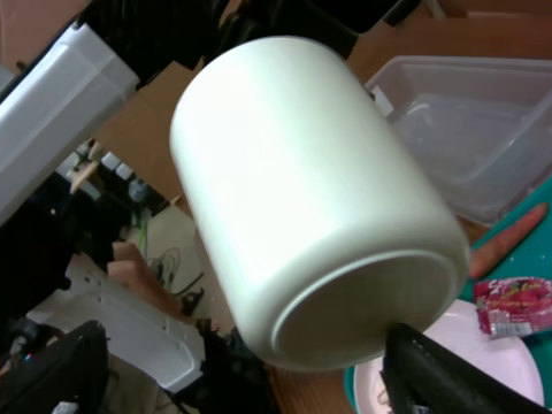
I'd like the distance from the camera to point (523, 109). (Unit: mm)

approximately 554 mm

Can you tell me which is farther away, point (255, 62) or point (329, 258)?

point (255, 62)

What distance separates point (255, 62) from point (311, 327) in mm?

approximately 74 mm

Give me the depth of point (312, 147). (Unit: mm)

approximately 88 mm

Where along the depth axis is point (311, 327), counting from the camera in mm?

approximately 88 mm

